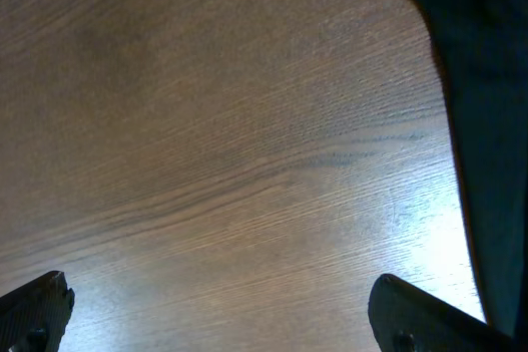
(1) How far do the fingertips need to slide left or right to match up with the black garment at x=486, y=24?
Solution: 162 millimeters to the right
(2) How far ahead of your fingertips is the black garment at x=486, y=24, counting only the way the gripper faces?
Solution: 145 millimeters
